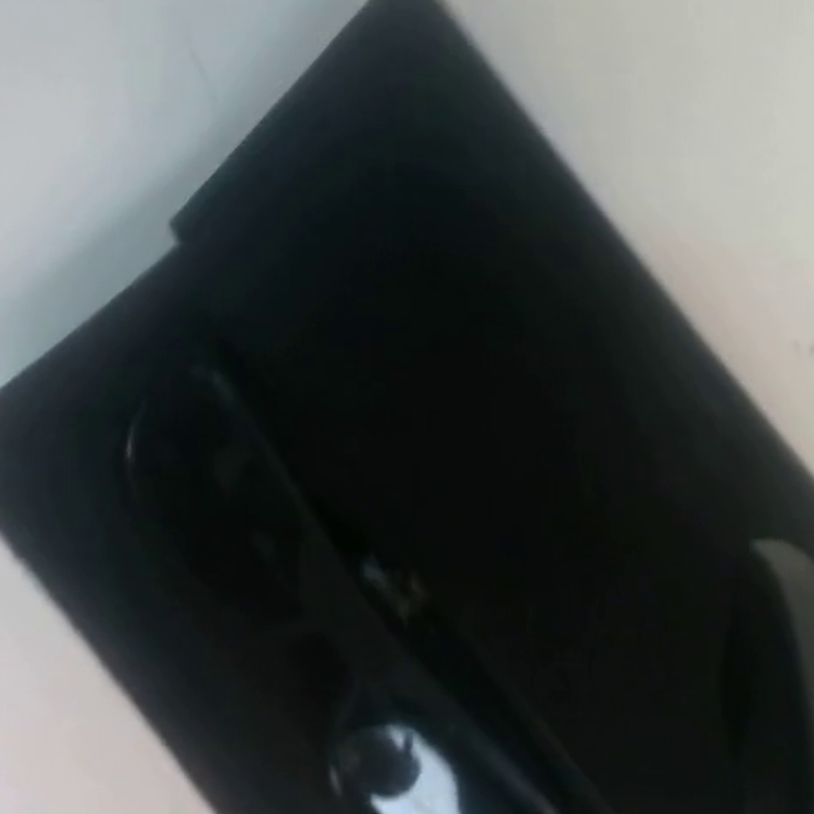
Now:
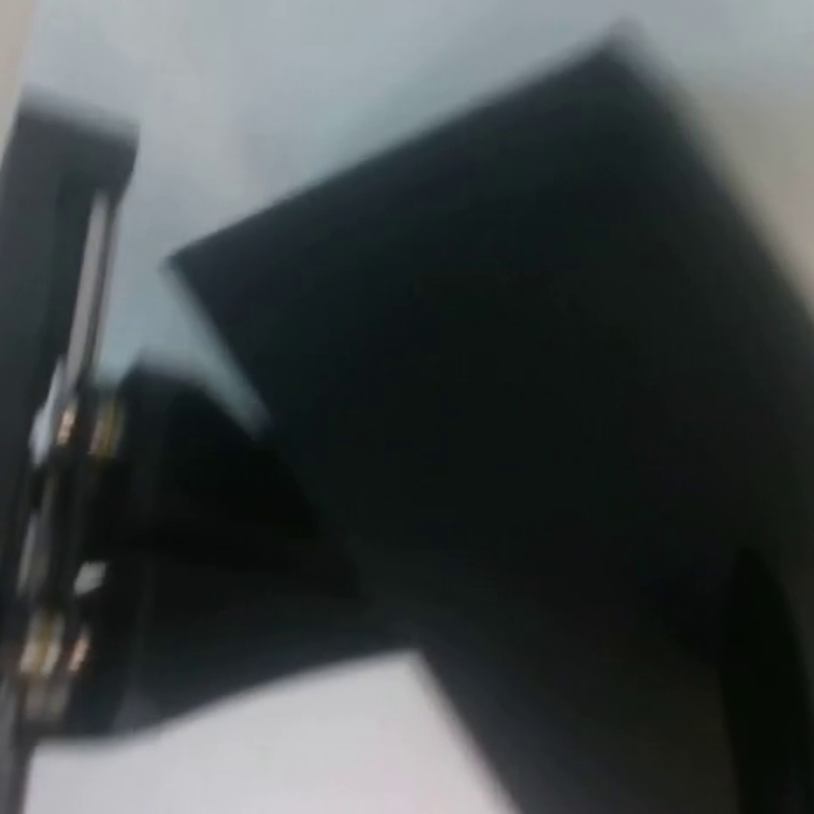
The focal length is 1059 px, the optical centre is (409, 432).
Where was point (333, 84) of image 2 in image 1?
[14, 226]
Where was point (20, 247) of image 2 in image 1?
out of view
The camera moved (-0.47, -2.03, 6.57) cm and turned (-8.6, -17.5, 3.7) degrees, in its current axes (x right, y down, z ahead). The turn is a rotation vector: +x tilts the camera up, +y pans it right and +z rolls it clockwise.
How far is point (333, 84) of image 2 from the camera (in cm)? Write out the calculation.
Match in image 1: (14, 226)
Lens distortion: small
Without the rotation = (14, 226) rotated by (8.6, 17.5, -3.7) degrees = (330, 89)
Parallax in y = 89 - 84 = 5 px, too small to triangulate
Depth by eye ≈ 21.0 cm
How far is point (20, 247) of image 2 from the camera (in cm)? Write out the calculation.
Match in image 1: out of view, so can't triangulate
Depth by eye ≈ 10.2 cm
